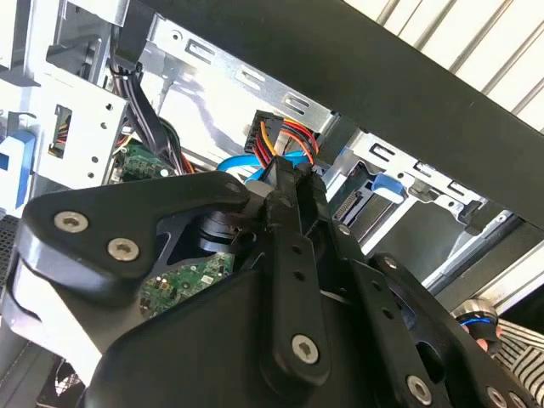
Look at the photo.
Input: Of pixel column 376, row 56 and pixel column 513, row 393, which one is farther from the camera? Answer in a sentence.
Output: Of pixel column 513, row 393 and pixel column 376, row 56, the one sitting further away is pixel column 376, row 56.
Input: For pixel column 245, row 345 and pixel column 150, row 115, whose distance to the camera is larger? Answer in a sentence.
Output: Of the pair pixel column 245, row 345 and pixel column 150, row 115, the one farther out is pixel column 150, row 115.
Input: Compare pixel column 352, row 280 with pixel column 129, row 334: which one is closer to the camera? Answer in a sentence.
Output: Between pixel column 352, row 280 and pixel column 129, row 334, the one more in the foreground is pixel column 129, row 334.
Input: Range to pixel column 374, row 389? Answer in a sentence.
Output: From where the picture was taken, pixel column 374, row 389 is about 2.8in away.
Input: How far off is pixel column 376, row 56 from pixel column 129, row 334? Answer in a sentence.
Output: In the real scene, pixel column 129, row 334 and pixel column 376, row 56 are separated by 5.0in, point to point.
